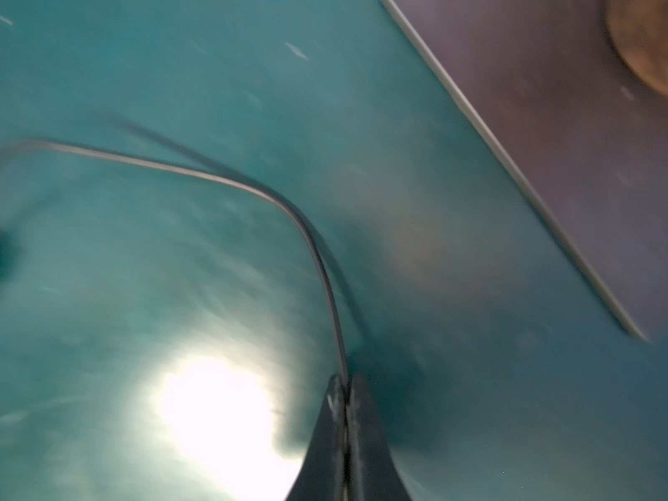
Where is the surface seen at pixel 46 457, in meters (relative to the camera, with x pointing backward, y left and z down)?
(-0.109, 0.104, 0.070)

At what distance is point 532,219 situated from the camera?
0.095m

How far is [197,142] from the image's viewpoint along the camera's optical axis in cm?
10.3

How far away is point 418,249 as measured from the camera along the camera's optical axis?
0.321 ft

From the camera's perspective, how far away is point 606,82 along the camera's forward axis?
0.298ft

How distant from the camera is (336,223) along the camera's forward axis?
0.100 m

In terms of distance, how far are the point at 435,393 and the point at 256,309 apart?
0.068m

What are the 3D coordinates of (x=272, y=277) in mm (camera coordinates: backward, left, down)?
(-101, 22, 8)

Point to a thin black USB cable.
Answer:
[243,182]

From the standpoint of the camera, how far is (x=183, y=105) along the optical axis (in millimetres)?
103

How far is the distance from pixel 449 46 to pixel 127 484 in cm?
18.3

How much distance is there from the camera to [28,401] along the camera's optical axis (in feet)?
0.358

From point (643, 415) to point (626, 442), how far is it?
0.010 meters

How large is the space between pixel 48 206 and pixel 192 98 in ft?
0.218

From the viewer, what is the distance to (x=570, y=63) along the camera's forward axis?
9.2cm
